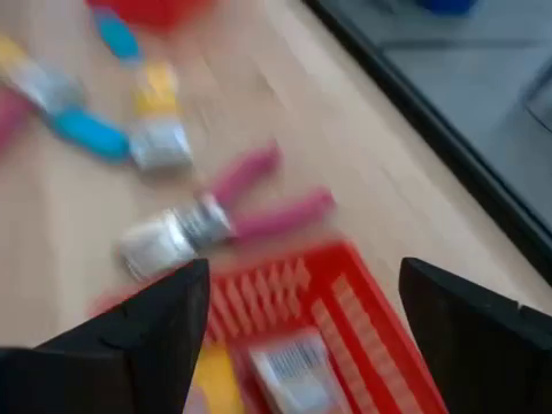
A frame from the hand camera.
For the arm to point straight at the yellow-and-white packet at 290,370, its up/down shift in the gripper's own frame is 7 centimetres down.
Measured along the approach axis, the fingertips are short of the yellow-and-white packet at 290,370 by 3 centimetres.
